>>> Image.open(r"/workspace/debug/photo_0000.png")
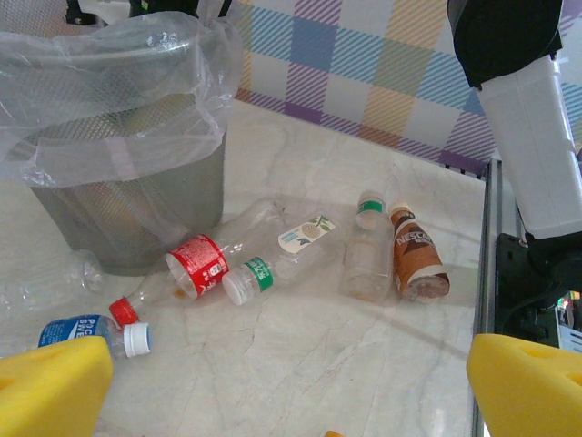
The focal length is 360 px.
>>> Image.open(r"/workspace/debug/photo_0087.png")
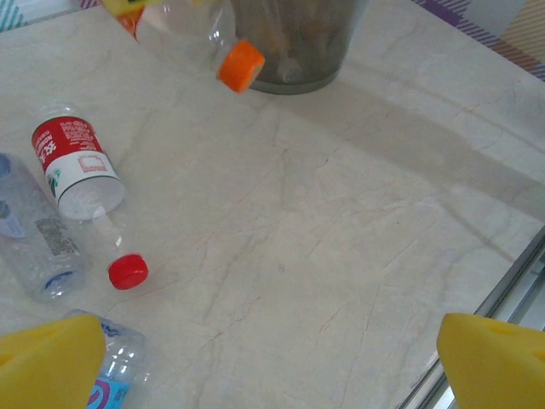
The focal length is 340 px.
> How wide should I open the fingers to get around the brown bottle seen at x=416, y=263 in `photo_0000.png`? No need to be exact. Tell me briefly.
Around 5 centimetres across.
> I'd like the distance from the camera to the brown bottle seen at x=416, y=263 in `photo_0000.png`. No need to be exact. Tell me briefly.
It's roughly 42 centimetres from the lens.
